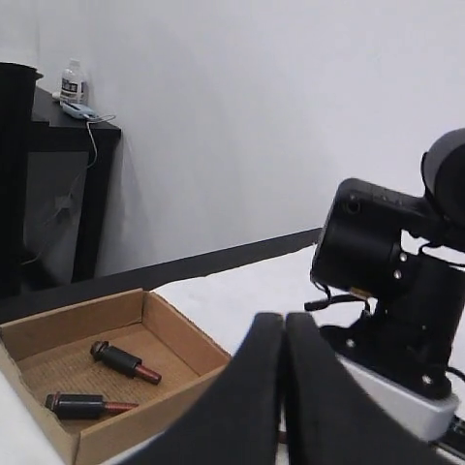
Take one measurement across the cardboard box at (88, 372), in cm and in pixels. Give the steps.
Real size: about 17.0 cm
Endpoints: (31, 413), (178, 311)
Apparent size = sqrt((178 - 31)^2 + (413 - 311)^2) = 179 px
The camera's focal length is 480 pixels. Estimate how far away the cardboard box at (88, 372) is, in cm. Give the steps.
Distance from the camera = focal length * real size / apparent size = 480 * 17.0 / 179 = 45.6 cm
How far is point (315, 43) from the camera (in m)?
0.940
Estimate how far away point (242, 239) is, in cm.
114.6
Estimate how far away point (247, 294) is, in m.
0.659
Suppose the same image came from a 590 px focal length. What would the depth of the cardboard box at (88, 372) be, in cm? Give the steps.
Distance from the camera = focal length * real size / apparent size = 590 * 17.0 / 179 = 56.0 cm
